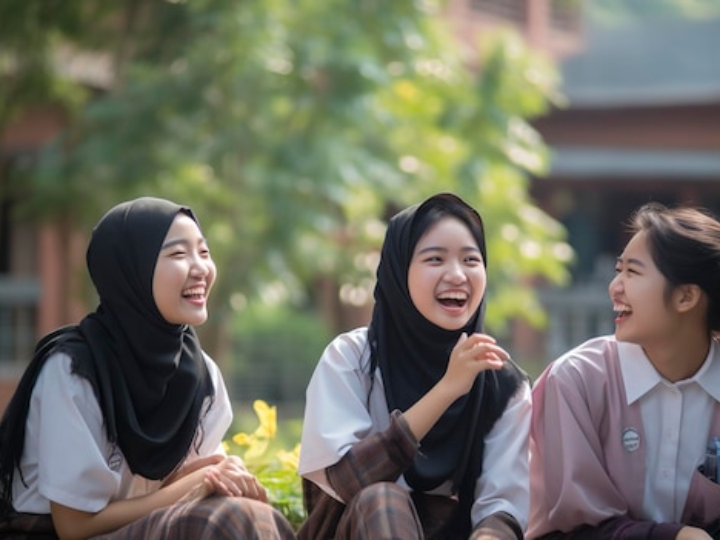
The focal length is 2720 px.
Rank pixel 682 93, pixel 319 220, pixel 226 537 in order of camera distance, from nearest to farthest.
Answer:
pixel 226 537, pixel 319 220, pixel 682 93

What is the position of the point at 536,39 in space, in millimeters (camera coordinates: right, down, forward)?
(2024, -2652, 31235)

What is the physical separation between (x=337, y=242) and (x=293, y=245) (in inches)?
119

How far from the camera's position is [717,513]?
25.0 feet

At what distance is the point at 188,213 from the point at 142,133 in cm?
1179

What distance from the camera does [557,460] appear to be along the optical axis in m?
7.76

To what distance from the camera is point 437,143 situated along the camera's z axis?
2195 centimetres

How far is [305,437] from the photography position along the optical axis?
7544 mm

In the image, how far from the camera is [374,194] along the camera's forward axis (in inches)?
806

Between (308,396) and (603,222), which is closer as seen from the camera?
(308,396)

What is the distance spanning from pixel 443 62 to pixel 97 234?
14201 mm

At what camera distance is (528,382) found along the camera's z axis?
788 cm

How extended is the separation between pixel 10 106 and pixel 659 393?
1491 centimetres

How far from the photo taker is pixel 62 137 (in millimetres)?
21957

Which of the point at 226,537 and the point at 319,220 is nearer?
the point at 226,537

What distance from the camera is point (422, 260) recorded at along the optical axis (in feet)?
25.1

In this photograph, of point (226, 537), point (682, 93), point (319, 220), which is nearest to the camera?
point (226, 537)

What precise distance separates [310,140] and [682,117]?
969cm

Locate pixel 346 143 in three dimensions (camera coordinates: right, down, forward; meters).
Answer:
(-0.10, -0.92, 19.81)

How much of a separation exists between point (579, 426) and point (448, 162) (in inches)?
554

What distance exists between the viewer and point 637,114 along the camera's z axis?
2863cm

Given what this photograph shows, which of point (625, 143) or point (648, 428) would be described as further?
point (625, 143)

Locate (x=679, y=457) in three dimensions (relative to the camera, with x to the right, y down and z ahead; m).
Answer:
(0.91, 0.54, 7.75)
